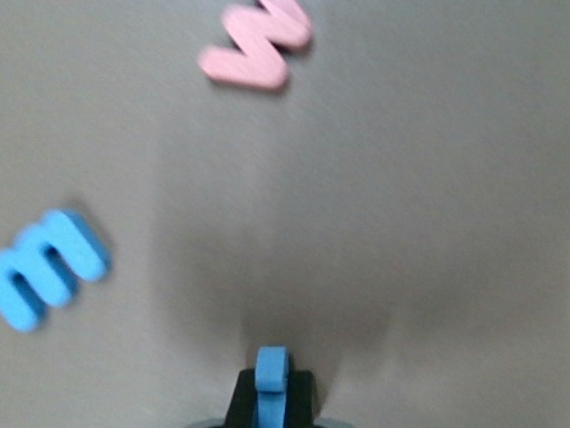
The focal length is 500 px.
1. Camera distance of the small blue letter at pixel x=271, y=369? Tell me briefly.
About 147 mm from the camera.
2. camera to the spot at x=492, y=244 distance pls
Tell me briefly.
Approximately 152 mm.
3. the depth at the spot at x=100, y=272? Tell me briefly.
I'd say 156 mm.
4. If I drew a straight line from the small blue letter at pixel x=271, y=369 to the spot at x=63, y=156, how long would it be? Tell me briefly.
That's roughly 94 mm.
5. How far off is the spot at x=127, y=95 from whoever took this picture? Tell me briefly.
158 mm or so.
